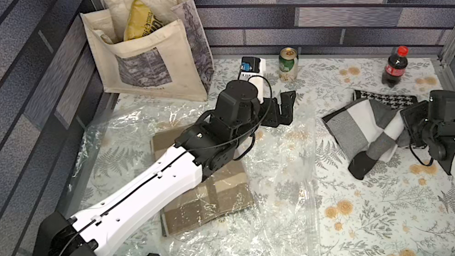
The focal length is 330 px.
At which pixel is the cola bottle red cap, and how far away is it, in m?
(397, 65), 1.068 m
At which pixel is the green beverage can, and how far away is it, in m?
(288, 57), 1.086 m
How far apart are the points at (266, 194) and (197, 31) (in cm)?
53.5
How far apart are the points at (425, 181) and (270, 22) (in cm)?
69.3
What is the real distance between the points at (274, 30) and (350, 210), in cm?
64.1
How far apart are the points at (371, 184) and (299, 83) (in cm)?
40.7
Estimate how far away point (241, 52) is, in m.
1.267
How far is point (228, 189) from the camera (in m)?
0.868
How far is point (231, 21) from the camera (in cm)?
116.2
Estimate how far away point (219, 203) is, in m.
0.846
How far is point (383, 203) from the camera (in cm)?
89.3
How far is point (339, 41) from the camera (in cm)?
123.4
